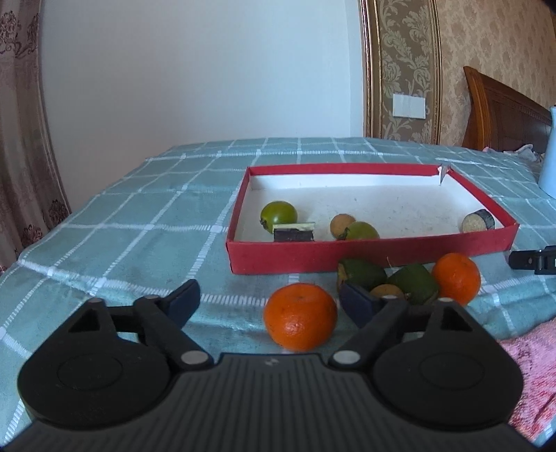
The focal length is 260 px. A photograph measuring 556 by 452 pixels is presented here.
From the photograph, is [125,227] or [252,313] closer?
[252,313]

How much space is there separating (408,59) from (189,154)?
872 mm

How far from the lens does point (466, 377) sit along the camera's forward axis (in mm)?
41

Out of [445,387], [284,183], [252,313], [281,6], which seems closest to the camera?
[445,387]

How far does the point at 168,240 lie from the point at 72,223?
0.208 m

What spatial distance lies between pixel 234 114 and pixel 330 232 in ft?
2.409

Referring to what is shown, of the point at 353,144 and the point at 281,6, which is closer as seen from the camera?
the point at 353,144

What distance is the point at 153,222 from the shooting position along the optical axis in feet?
0.996

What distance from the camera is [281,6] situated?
0.684 m

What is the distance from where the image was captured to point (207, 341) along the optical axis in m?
0.154

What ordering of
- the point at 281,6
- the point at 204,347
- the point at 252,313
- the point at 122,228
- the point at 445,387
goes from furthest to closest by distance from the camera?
the point at 281,6, the point at 122,228, the point at 252,313, the point at 204,347, the point at 445,387

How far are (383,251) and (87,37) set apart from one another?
1.103 meters

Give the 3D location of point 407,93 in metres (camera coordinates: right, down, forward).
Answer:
(0.527, -0.491, 0.815)

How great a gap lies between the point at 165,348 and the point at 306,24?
1.003 m

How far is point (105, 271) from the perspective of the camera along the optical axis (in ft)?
0.717

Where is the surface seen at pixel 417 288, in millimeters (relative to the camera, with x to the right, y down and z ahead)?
(98, 46, 150)

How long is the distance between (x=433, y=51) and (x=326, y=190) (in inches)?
38.20

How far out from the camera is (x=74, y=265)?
0.732 ft

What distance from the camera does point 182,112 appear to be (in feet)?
2.650

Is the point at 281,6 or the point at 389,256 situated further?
the point at 281,6

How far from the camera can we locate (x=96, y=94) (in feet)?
2.292

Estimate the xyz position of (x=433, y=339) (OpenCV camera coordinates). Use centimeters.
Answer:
(4.8, 3.5, 6.0)

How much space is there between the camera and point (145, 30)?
640 millimetres
